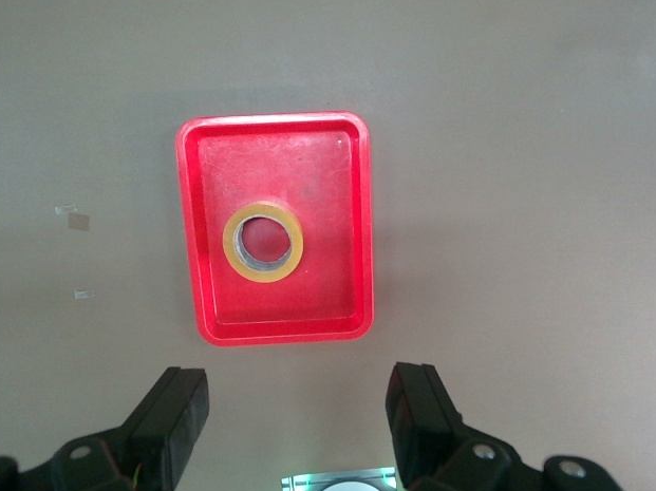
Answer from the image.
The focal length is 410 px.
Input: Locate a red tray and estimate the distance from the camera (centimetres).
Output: [324, 201], 60 cm
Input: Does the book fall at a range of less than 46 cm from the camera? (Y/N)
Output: No book visible
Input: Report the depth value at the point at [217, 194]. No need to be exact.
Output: Around 60 cm
